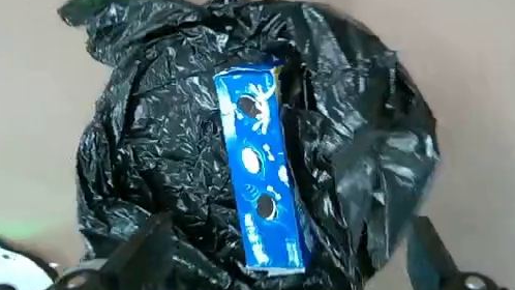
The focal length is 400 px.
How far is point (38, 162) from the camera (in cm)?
48.2
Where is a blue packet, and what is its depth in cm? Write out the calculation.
Position in the image: (277, 240)
Edge pixels: (247, 64), (283, 274)
Size in the image = sqrt((283 - 247)^2 + (274 - 64)^2) = 213 px
True size: about 18.3 cm
Distance = focal length * true size / size in the image = 400 * 18.3 / 213 = 34.4 cm
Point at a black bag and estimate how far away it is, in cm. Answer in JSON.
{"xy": [151, 156], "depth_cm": 42.5}
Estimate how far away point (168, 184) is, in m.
0.43
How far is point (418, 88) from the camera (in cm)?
33.9
